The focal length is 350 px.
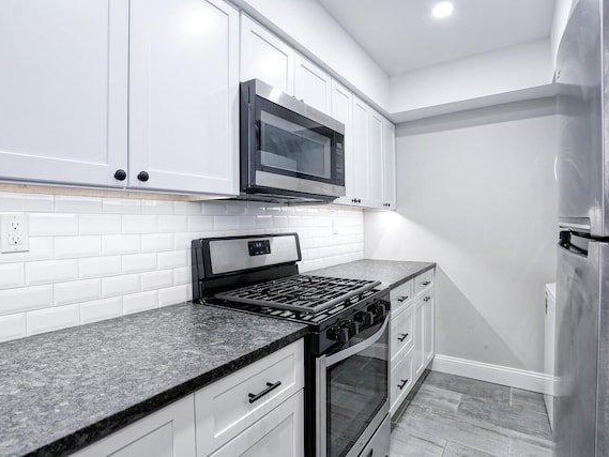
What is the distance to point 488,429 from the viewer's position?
227 cm

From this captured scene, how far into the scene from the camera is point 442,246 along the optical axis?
3172 mm

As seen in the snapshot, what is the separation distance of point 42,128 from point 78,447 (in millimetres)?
766

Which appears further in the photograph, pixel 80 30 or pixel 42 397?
pixel 80 30

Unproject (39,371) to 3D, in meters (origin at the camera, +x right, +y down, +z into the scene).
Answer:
(-0.66, 0.36, 0.87)

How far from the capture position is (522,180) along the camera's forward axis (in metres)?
2.86

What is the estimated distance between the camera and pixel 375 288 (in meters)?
1.90

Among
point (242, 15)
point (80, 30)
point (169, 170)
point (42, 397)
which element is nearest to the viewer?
point (42, 397)

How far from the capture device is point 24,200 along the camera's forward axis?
112 centimetres

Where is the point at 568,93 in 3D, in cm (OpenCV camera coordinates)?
(76, -39, 104)

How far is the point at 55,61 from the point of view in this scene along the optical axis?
36.7 inches

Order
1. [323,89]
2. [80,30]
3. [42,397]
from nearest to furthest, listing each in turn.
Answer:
[42,397], [80,30], [323,89]

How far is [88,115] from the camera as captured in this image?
1.00 metres

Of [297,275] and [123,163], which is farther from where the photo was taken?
[297,275]

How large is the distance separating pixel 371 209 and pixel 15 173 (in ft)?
9.07

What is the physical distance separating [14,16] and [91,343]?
91cm

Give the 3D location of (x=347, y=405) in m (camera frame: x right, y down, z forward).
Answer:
(0.18, 0.74, 1.48)

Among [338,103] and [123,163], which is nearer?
[123,163]

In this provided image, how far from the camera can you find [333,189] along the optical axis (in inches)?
79.9

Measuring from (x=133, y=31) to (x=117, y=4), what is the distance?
8cm

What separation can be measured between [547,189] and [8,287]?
3.31 m

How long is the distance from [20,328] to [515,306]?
3158 mm

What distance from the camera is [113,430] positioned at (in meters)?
0.68
